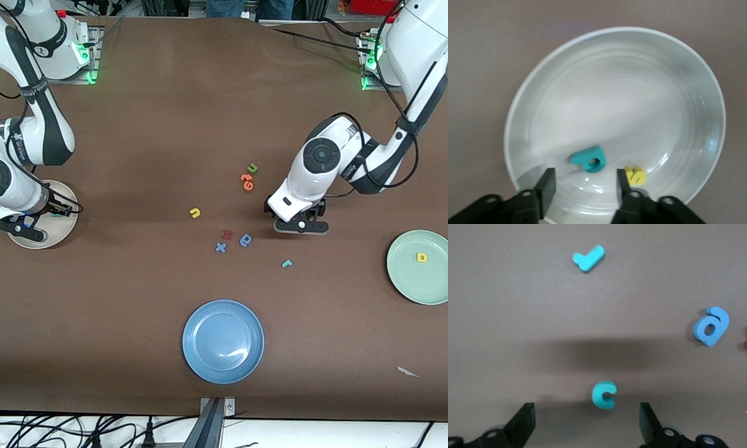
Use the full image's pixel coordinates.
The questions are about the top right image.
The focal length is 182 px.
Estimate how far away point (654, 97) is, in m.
0.173
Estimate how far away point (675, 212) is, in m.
0.096
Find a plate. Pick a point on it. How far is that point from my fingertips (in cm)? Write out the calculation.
Where the fingertips would meet: pixel (586, 178), depth ≈ 16.4 cm
Plate: pixel (635, 61), depth ≈ 15.8 cm
Ahead = object depth − fingertip depth = 15.8 − 16.4 = -0.6 cm
Right of the fingertips ≈ 4.3 cm
Down from the fingertips ≈ -10.5 cm
Straight-line distance = √(ahead² + right² + down²) = √((-0.6)² + 4.3² + (-10.5)²) = 11.4 cm
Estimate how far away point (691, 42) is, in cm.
17.0
